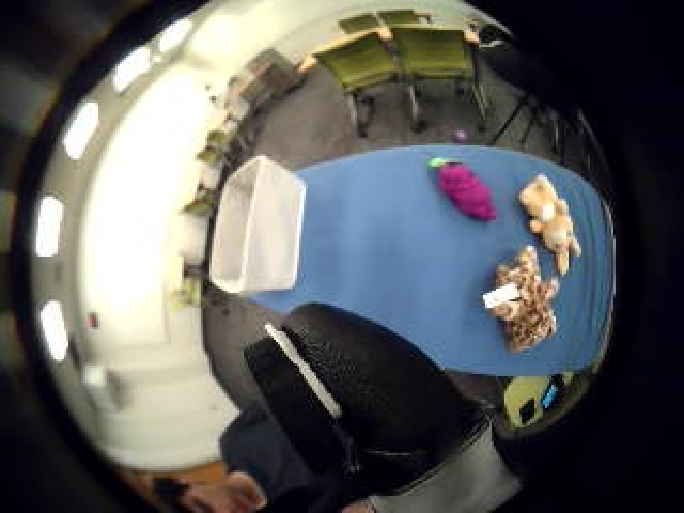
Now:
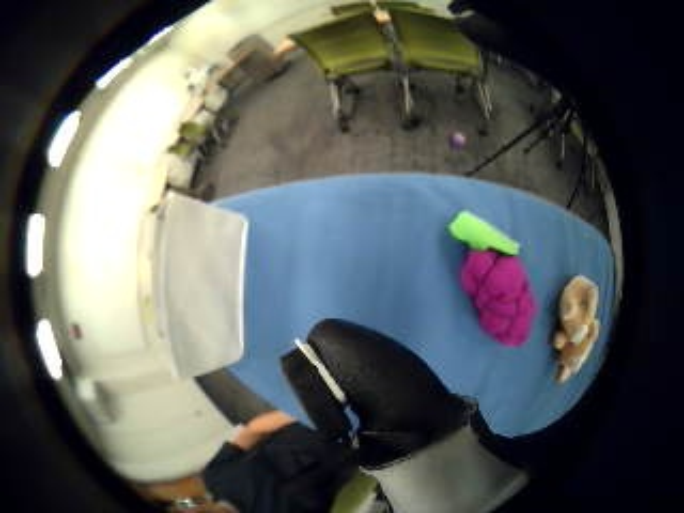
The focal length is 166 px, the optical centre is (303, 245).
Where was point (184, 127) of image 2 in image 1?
[212, 135]
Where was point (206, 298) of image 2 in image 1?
[276, 227]
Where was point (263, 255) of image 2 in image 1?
[318, 202]
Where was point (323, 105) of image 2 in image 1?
[342, 115]
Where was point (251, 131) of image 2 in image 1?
[276, 139]
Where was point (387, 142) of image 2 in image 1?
[399, 143]
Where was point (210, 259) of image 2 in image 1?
[282, 201]
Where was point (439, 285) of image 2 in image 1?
[433, 194]
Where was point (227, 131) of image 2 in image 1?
[253, 140]
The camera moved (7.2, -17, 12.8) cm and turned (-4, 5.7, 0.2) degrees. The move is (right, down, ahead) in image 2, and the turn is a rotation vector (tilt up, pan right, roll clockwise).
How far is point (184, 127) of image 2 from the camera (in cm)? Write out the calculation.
In image 1: (212, 135)
Lens distortion: too large to triangulate
Estimated depth ≈ 155.4 cm
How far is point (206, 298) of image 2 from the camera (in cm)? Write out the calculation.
In image 1: (276, 227)
Lens distortion: too large to triangulate
Estimated depth ≈ 27.0 cm
